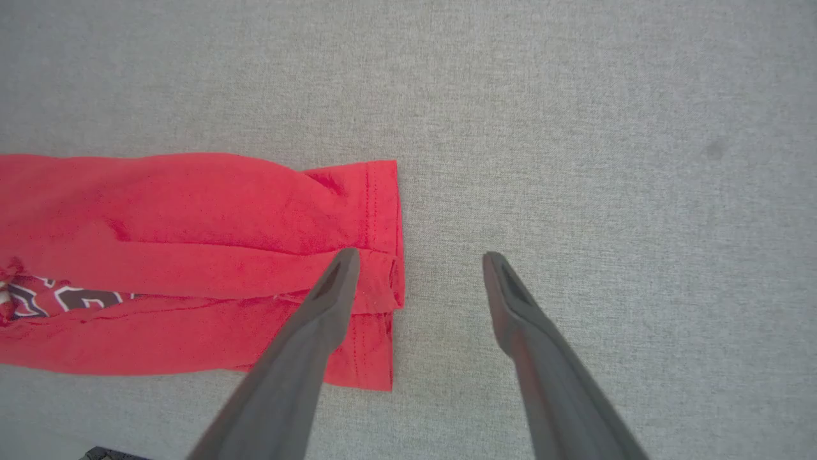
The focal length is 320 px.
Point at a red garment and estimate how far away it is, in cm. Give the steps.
Position in the image: (211, 232)
Endpoints: (195, 370), (205, 153)
Span in pixels = √((205 - 195)² + (370 - 153)²) = 217 px
Actual span ≈ 12.8 cm
Depth = focal length · actual span / span in pixels = 320 · 12.8 / 217 = 18.9 cm
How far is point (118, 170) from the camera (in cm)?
18.8
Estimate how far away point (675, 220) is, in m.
0.17
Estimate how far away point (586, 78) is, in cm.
18.4
